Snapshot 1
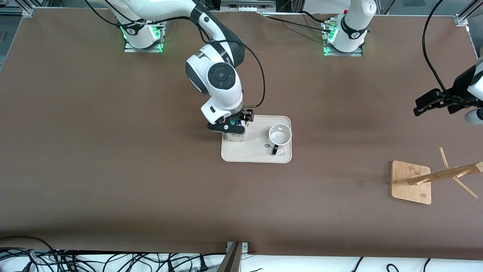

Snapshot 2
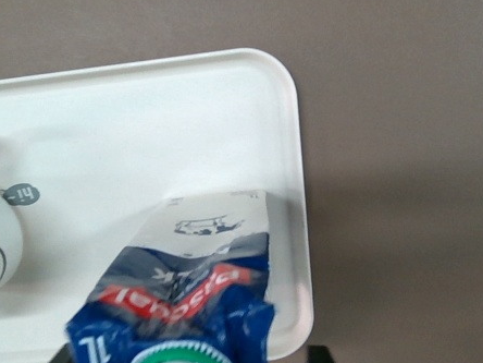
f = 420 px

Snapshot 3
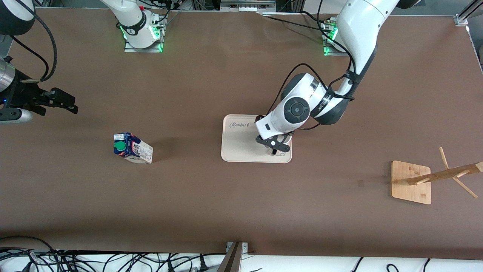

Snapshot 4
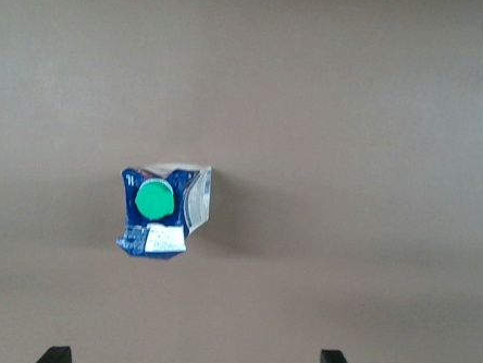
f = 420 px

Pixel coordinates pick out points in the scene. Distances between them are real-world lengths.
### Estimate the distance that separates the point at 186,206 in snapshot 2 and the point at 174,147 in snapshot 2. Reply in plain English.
The point at 186,206 in snapshot 2 and the point at 174,147 in snapshot 2 are 5.0 cm apart.

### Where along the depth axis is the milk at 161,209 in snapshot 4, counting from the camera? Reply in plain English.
The estimated depth of the milk at 161,209 in snapshot 4 from the camera is 35.9 cm.

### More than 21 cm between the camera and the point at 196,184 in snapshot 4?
Yes.

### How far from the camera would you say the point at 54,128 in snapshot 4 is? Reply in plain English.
The point at 54,128 in snapshot 4 has a depth from the camera of 55.3 cm.

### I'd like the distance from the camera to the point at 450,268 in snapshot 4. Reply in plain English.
The distance from the camera to the point at 450,268 in snapshot 4 is 55.8 cm.

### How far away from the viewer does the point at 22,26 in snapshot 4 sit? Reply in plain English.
In camera coordinates, the point at 22,26 in snapshot 4 has a depth of 54.5 cm.

